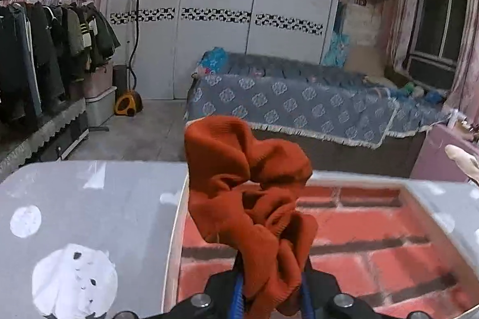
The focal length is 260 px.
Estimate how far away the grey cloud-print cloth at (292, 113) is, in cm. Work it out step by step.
Real span ~ 31.6 cm
Edge pixels: (290, 134), (296, 80)
Span in pixels = sqrt((296 - 290)**2 + (134 - 80)**2) = 54 px
Depth = focal length * real span / span in pixels = 260 * 31.6 / 54 = 152.1 cm
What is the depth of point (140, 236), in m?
0.25
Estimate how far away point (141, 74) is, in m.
2.79
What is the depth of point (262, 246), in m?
0.10
